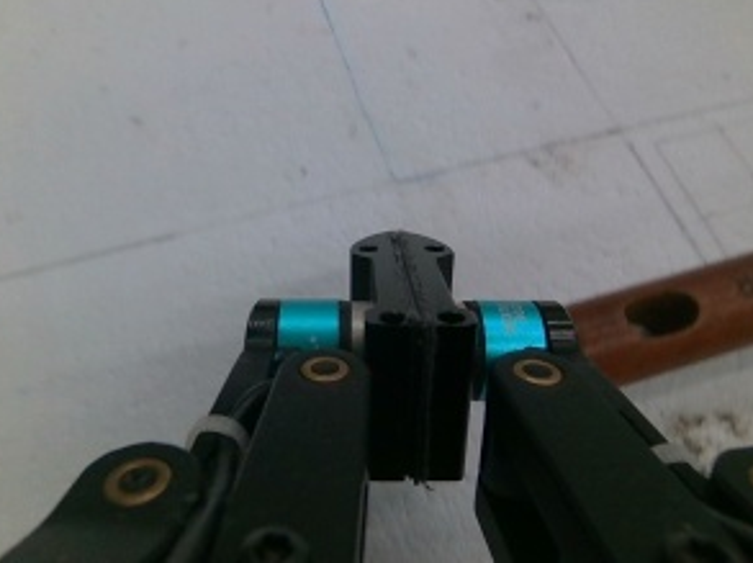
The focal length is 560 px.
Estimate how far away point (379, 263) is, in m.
0.097
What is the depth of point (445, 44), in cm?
16.7
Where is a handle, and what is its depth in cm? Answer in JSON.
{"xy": [741, 294], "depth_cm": 11.5}
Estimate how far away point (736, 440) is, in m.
0.113
